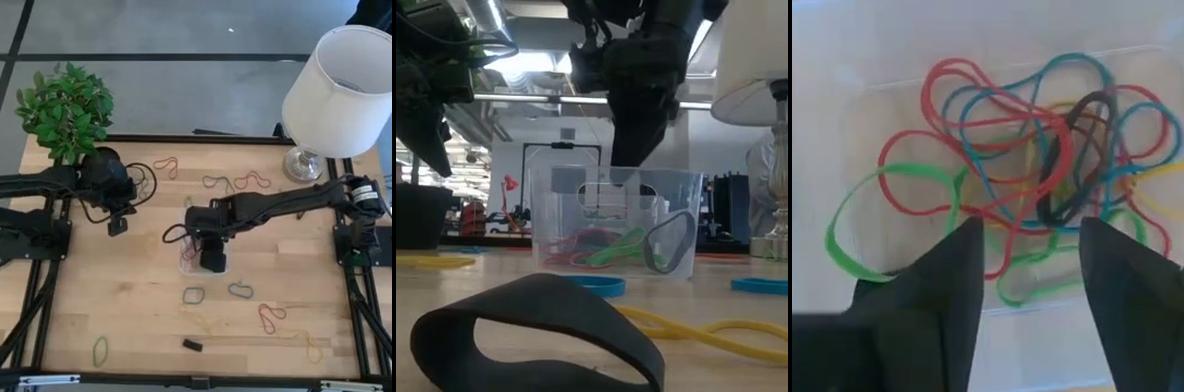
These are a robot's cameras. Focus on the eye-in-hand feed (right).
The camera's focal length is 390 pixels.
Does the direction the gripper faces take it within 4 cm of the bin at x=968, y=46? Yes or no?
no
If we only count the gripper's forward direction, how far is the bin at x=968, y=46 from the fingertips? Round it. Reply in plain English.
The axial distance from the jaws to the bin at x=968, y=46 is 10 cm.
